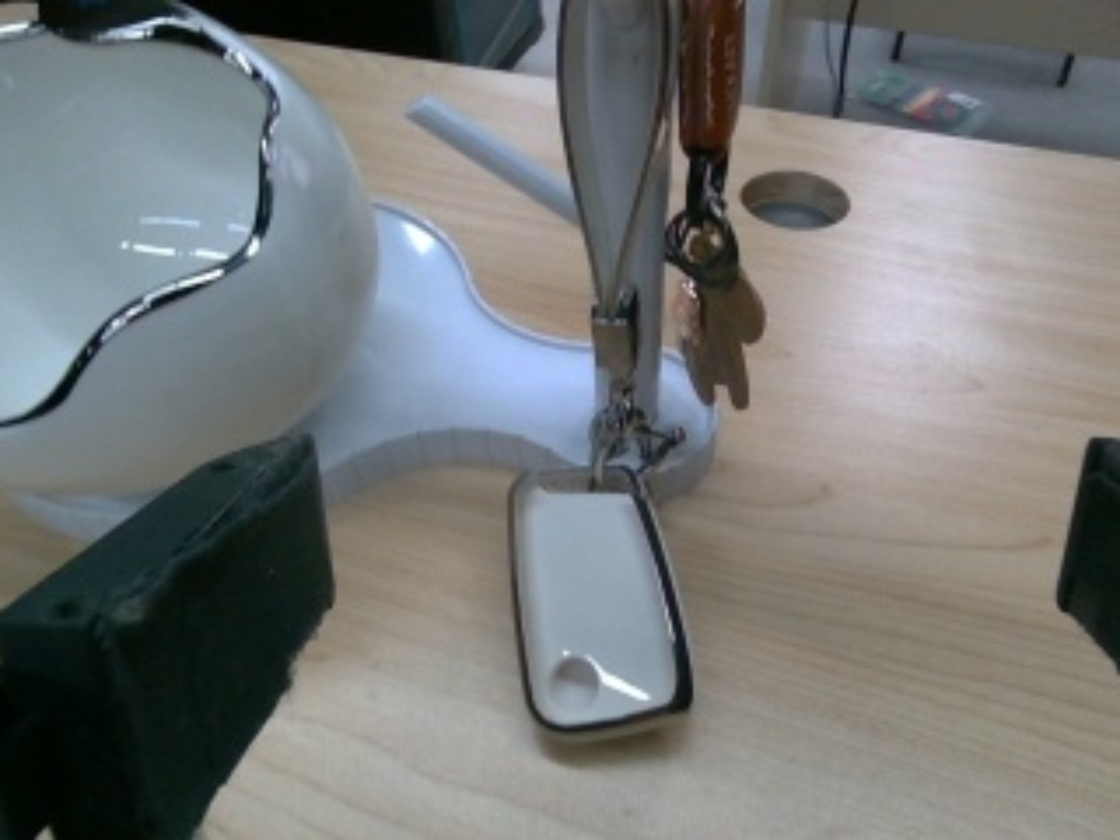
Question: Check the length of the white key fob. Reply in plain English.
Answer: In real life, the white key fob is about 6.3 centimeters long.

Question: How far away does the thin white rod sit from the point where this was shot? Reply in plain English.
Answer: The scene depth at the thin white rod is 17.7 centimeters.

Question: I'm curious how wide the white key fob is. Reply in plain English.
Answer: The estimated width of the white key fob is 4.1 centimeters.

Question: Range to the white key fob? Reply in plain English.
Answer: The distance from the camera to the white key fob is 19.2 centimeters.

